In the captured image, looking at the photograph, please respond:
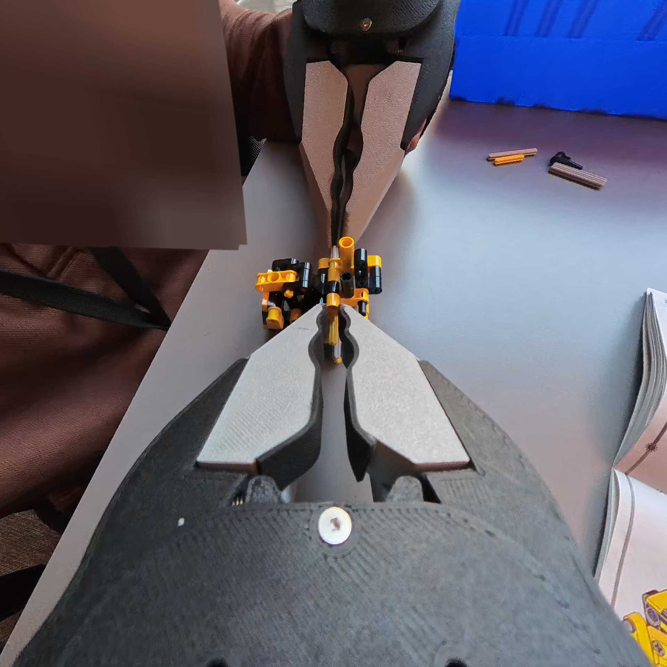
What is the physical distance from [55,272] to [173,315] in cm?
7.4

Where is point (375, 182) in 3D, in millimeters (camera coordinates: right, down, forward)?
(24, -84, 156)

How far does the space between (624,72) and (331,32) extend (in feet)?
0.832

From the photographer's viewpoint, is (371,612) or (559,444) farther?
(559,444)

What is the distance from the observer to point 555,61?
23.5cm

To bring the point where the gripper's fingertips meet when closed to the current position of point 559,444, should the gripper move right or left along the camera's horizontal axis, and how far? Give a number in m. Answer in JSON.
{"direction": "right", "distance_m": 0.117}

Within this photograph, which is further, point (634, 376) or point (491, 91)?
point (491, 91)

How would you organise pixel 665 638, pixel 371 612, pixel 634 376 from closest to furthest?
pixel 371 612, pixel 665 638, pixel 634 376

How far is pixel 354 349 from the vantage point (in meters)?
0.102

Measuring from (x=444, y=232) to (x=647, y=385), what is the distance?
0.482 ft

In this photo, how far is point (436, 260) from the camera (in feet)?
0.669

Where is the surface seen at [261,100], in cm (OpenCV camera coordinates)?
(-6.8, -22.0, 26.4)

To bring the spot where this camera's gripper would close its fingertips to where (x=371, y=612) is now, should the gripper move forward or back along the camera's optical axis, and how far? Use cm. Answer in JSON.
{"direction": "back", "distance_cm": 11.2}

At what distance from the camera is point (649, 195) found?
209mm

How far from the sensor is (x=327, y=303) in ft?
0.480

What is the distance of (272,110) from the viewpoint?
26.7cm

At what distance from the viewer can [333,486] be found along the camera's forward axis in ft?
0.479

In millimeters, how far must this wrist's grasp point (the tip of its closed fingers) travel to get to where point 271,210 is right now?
144

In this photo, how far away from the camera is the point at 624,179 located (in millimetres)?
219

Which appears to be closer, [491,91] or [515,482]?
[515,482]

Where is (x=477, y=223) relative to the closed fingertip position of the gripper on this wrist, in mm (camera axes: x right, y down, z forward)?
(111, -70, 62)

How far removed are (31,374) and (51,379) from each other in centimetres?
1.1

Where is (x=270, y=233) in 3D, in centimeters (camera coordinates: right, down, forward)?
(-5.3, -8.3, 23.3)

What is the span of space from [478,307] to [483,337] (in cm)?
2.1

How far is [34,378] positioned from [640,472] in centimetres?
33.9

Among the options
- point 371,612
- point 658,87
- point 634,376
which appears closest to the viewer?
point 371,612

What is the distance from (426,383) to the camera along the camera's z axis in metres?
0.087
